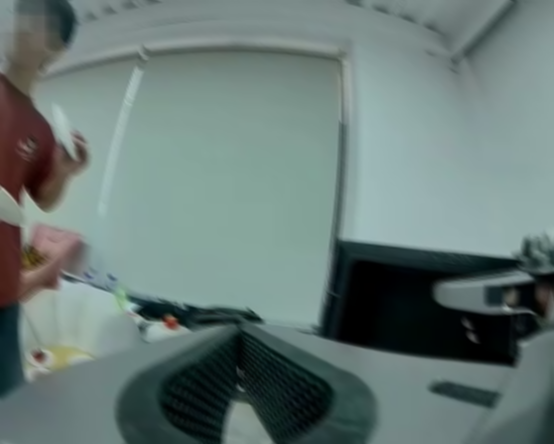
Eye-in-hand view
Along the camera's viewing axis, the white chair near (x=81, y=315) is 3 ft out.
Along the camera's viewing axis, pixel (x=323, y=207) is 4 ft out.
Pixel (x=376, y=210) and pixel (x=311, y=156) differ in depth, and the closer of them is pixel (x=376, y=210).
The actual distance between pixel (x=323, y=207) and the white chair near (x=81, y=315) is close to 5 ft.
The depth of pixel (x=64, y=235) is 4 ft.
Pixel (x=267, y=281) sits 4 ft from the camera.
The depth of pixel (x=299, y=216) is 4 ft.
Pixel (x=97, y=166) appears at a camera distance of 4 ft.
